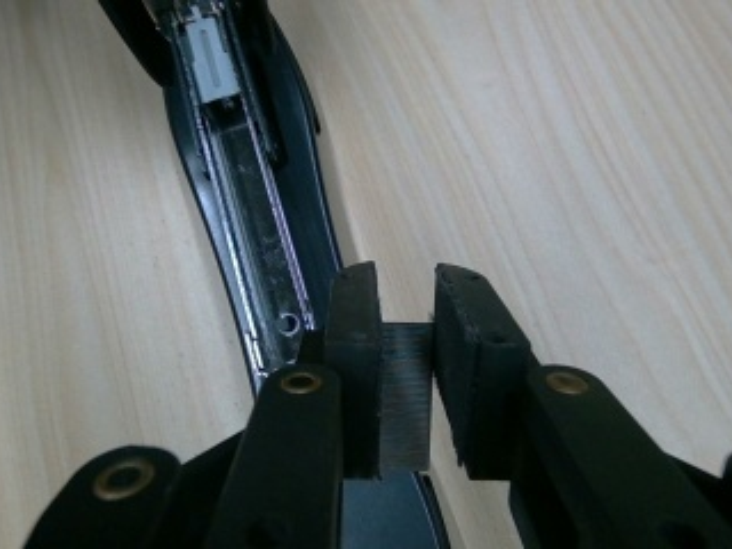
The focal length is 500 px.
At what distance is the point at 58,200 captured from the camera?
0.192 metres

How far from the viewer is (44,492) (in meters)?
0.170

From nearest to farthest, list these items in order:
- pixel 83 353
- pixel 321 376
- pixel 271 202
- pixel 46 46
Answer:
1. pixel 321 376
2. pixel 271 202
3. pixel 83 353
4. pixel 46 46

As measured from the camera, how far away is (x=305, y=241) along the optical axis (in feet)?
0.540

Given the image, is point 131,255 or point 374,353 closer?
point 374,353

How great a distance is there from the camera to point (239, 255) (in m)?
0.160

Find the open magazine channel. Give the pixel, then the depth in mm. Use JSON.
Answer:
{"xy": [245, 172], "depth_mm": 158}

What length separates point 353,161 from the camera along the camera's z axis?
18.9cm

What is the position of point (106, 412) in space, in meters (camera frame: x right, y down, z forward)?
(-0.092, 0.049, 0.175)

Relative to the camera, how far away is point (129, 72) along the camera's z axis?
0.202 m

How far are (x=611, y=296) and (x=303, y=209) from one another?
0.112 m

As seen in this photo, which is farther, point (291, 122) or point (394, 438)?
point (291, 122)

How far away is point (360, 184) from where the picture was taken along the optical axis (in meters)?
0.188

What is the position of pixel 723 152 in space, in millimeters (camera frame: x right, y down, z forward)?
(133, -45, 183)

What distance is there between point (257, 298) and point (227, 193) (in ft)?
0.114

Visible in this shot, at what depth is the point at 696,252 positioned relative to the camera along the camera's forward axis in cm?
17.7

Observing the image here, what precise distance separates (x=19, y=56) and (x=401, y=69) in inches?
6.31

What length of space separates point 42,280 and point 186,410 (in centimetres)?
7.6
